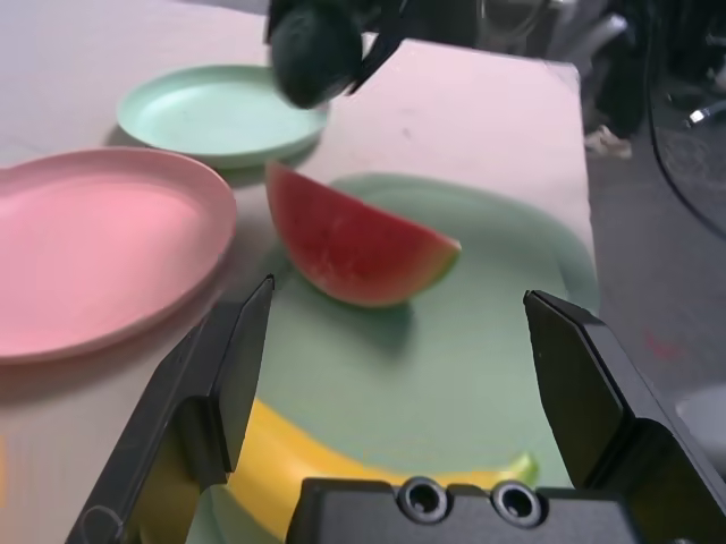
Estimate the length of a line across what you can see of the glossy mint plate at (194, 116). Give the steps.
Actual size ≈ 18.0 cm
Edges: (118, 116), (326, 116)
Size in pixels = 326 - 118 = 208 px
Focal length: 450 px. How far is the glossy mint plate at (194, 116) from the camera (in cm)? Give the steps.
Depth = focal length · actual size / size in pixels = 450 · 18.0 / 208 = 38.9 cm
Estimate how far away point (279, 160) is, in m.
0.386
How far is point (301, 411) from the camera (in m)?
0.227
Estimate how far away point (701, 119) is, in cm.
229.5
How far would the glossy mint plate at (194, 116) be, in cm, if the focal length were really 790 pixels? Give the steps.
Depth = focal length · actual size / size in pixels = 790 · 18.0 / 208 = 68.4 cm
